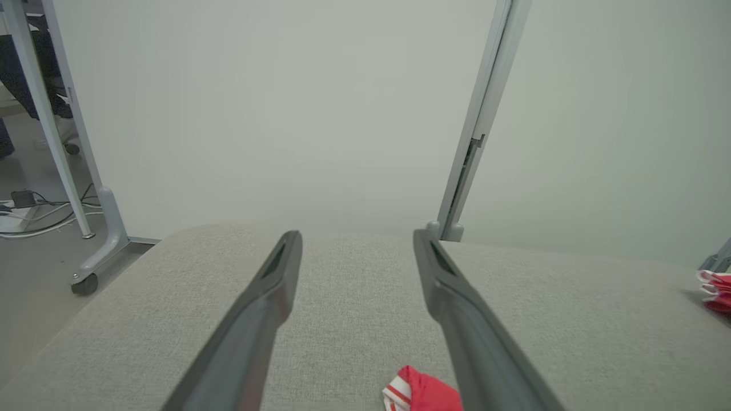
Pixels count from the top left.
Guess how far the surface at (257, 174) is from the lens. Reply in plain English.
The surface at (257, 174) sits about 77.7 centimeters away.
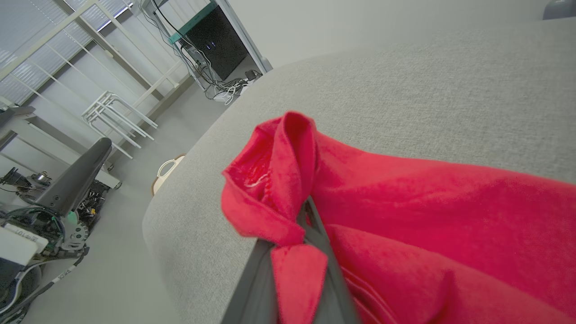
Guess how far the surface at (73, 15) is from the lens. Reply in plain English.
The surface at (73, 15) sits about 188.2 centimeters away.
